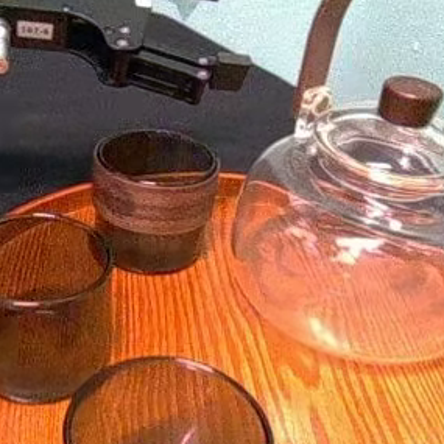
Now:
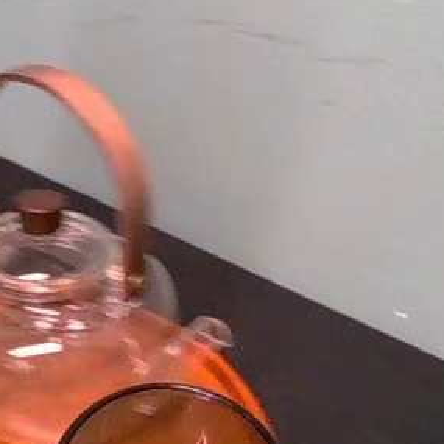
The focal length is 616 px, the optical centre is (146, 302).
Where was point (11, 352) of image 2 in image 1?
[343, 247]
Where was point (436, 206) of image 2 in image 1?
out of view
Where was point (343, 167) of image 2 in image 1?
out of view
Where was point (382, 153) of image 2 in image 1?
out of view
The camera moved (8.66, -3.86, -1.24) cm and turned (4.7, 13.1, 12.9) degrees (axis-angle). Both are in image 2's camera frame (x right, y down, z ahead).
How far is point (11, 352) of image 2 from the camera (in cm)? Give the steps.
In image 1: (343, 247)
Lens distortion: small
Without the rotation = (343, 247) rotated by (-4.7, -13.1, -12.9) degrees = (186, 274)
Shift in x = 186 - 11 = 175 px
Pixels from centre = 186 - 146 = 40 px
Depth = (focal length * move right - pixels from centre * move ahead) / shift = (616 * 8.66 - 40 * (-1.24)) / 175 = (5334.56 - (-49.6)) / 175 = 5384.16 / 175 = 30.8 cm
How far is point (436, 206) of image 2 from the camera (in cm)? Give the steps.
In image 1: out of view, so can't triangulate
Depth by eye: about 38.2 cm
